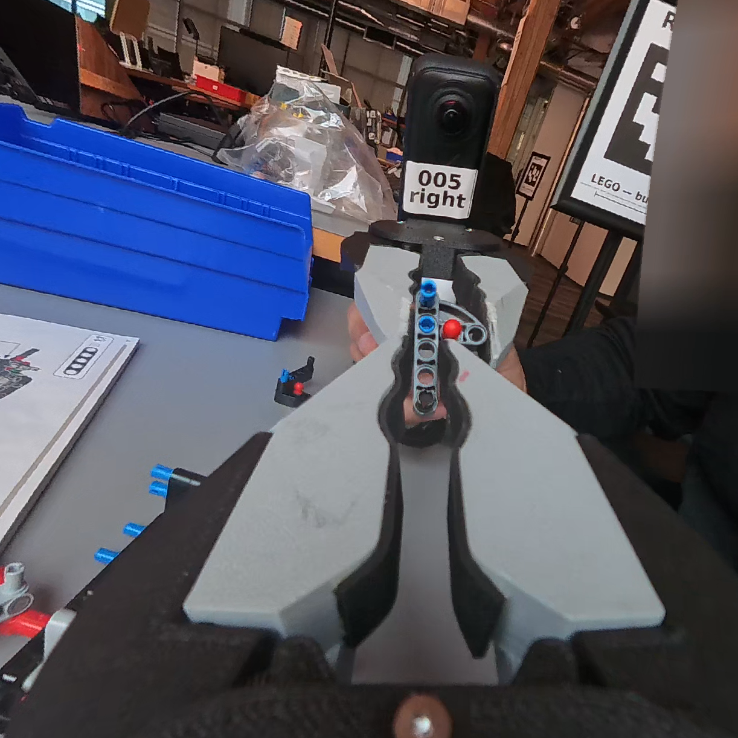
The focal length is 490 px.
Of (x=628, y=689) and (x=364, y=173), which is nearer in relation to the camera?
(x=628, y=689)

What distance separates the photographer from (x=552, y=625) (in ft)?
0.20

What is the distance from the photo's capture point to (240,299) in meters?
0.41

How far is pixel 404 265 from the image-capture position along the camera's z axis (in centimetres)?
21.5

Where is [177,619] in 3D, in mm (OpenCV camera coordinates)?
(-25, 33, 66)

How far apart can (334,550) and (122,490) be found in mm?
197

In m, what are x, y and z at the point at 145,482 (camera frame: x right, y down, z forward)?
(-0.104, 0.055, 0.244)

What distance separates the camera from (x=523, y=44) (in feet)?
10.85

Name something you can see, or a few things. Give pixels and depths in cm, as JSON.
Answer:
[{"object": "blue bin", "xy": [87, 209], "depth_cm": 37.1}, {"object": "grey holed beam", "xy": [424, 360], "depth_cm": 13.6}, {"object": "grey table", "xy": [200, 385], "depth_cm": 33.7}]

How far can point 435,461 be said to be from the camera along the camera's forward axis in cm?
32.1

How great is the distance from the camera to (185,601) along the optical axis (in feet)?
0.22

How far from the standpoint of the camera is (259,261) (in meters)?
0.39

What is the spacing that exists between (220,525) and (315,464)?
0.73 inches

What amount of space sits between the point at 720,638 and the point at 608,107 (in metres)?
0.78

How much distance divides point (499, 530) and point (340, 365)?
0.35m

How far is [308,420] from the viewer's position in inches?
3.97
